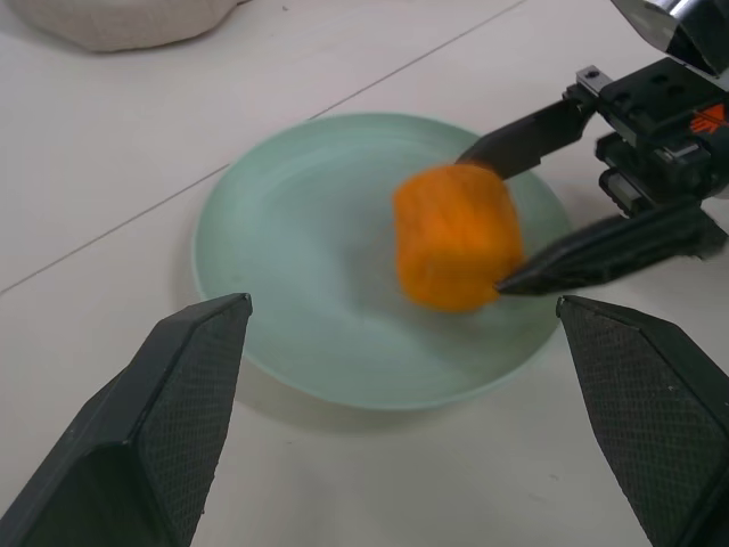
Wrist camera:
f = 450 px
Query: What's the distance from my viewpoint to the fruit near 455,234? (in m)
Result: 0.178 m.
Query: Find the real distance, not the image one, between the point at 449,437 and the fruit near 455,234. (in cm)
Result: 8.0 cm.
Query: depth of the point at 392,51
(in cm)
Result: 37.1 cm.
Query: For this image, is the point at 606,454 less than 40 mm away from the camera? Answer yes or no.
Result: No.
